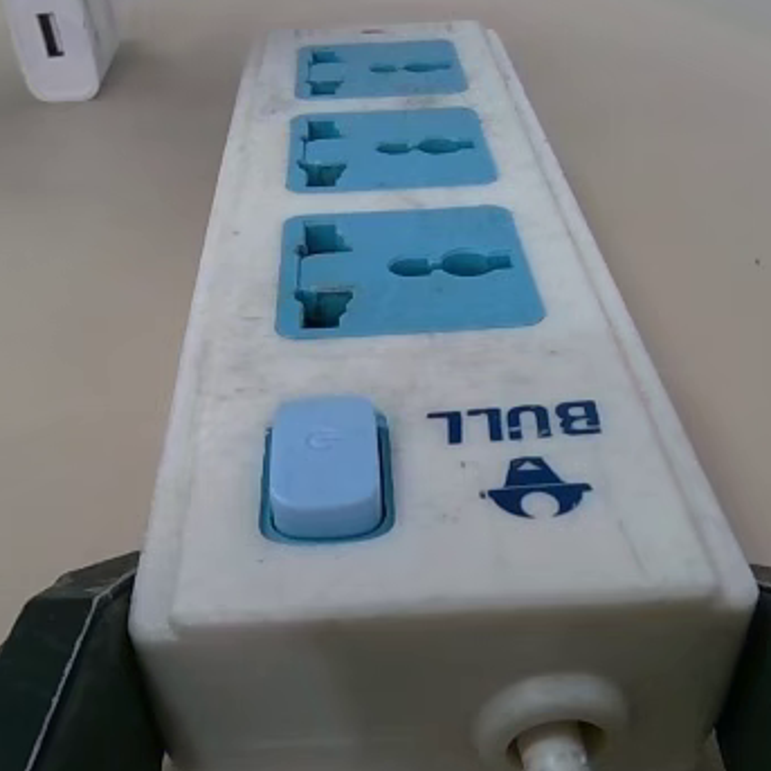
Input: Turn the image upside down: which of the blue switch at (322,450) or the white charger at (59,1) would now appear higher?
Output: the blue switch
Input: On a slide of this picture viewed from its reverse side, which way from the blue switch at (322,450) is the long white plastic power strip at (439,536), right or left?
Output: left
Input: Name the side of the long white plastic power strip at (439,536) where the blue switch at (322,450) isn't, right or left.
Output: right
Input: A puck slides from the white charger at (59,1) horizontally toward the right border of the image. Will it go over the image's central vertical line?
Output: yes
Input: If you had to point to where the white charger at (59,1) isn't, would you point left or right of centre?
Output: right
